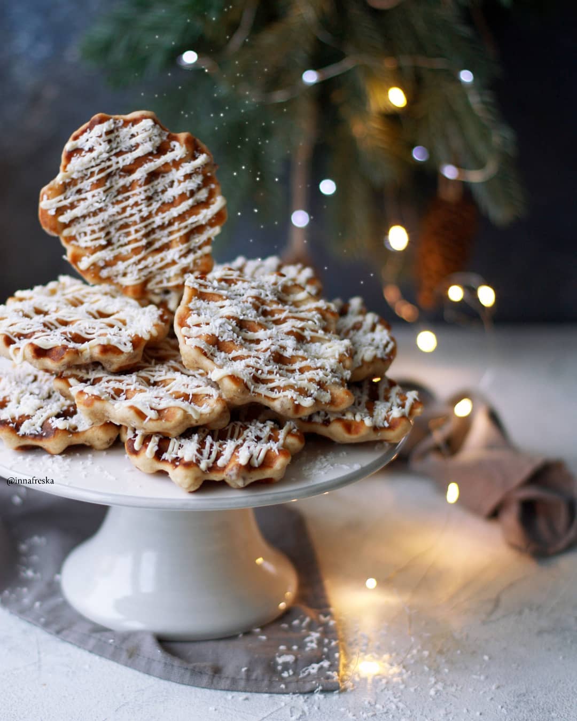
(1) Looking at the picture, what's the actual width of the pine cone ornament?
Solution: Around 0.046 m across.
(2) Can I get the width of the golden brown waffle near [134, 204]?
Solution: The golden brown waffle near [134, 204]: about 0.096 m.
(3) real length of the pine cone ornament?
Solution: Around 0.102 m long.
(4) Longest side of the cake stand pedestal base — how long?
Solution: Best guess, 0.130 m.
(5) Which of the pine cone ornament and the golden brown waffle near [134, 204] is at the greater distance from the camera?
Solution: The more distant is the pine cone ornament.
